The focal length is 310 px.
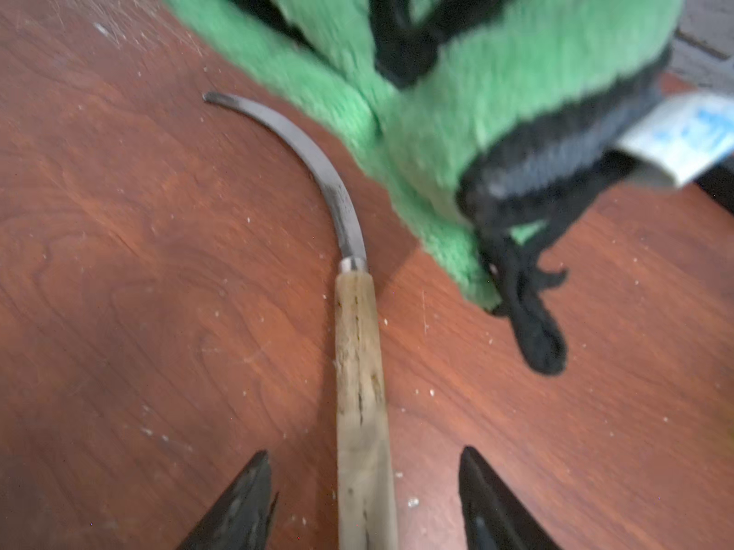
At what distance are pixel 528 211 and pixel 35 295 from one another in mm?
220

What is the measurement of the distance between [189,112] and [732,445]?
0.373 meters

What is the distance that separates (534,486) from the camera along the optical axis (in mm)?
145

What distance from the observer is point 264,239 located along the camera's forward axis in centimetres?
18.0

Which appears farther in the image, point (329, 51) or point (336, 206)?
point (336, 206)

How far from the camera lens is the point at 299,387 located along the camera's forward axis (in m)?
0.150

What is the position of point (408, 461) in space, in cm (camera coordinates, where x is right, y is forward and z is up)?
(1.9, 14.2, -8.2)

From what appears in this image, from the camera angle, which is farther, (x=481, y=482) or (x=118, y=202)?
(x=118, y=202)

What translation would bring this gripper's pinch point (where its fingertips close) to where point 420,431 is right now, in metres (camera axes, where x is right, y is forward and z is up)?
(0.026, 0.055, -0.019)

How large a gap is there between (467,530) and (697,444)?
16.8 centimetres

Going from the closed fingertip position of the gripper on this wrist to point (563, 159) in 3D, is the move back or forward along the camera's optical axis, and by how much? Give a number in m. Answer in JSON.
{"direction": "back", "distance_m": 0.031}

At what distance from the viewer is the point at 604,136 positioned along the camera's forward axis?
0.063 m

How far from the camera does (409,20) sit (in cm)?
7.1

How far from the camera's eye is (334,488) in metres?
0.134

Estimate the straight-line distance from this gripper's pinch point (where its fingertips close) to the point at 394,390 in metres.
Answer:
0.062

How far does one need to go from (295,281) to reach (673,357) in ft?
0.736

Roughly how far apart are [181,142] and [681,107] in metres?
0.235

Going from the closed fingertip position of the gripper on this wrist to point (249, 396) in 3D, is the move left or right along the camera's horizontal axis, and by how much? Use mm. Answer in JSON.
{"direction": "left", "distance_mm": 56}

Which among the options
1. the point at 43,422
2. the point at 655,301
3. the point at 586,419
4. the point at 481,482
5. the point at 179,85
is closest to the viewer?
the point at 481,482

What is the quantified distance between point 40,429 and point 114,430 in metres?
0.031

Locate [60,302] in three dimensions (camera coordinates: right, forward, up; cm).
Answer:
(-15.3, 15.5, -1.3)

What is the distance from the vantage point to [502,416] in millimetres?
156

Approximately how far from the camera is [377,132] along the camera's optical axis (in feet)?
0.278

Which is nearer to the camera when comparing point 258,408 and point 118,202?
point 258,408

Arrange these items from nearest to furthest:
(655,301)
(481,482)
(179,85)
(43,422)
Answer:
(481,482) < (43,422) < (655,301) < (179,85)

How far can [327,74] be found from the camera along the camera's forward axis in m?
0.081

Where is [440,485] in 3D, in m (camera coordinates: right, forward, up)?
(0.034, 0.140, -0.091)
